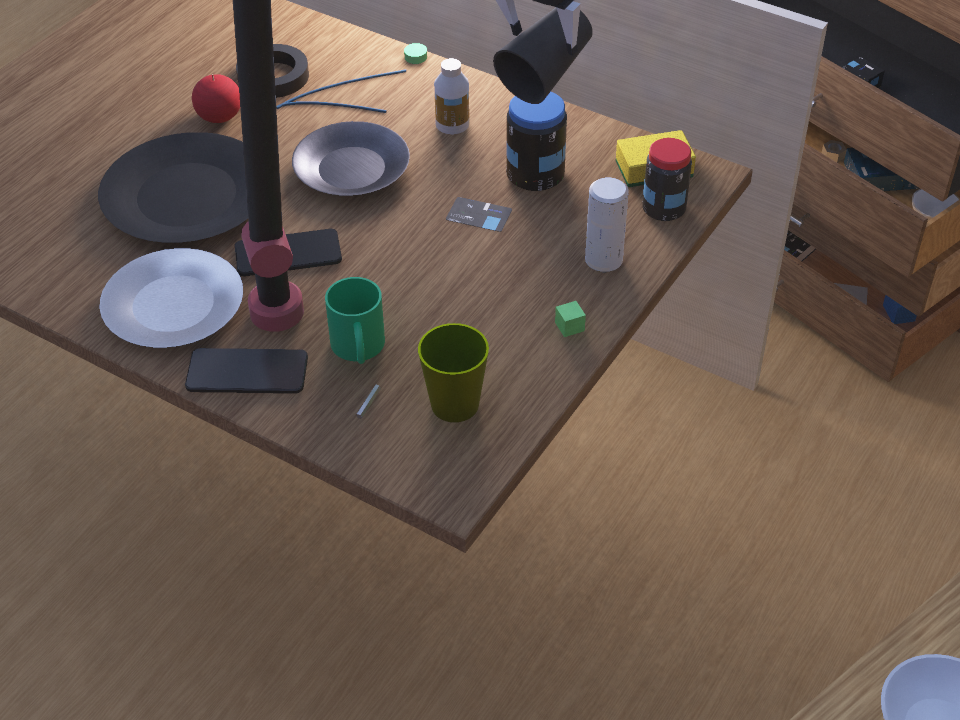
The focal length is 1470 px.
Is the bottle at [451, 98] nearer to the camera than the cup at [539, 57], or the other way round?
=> The cup.
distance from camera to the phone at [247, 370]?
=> ~192 cm.
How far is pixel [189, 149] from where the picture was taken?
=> ~224 cm.
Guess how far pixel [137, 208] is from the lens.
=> ~215 cm.
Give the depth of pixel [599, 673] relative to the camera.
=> ~238 cm.
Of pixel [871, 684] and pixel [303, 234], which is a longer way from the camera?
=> Pixel [303, 234].
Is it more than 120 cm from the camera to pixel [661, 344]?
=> Yes.
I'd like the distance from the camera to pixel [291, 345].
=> ~197 cm.
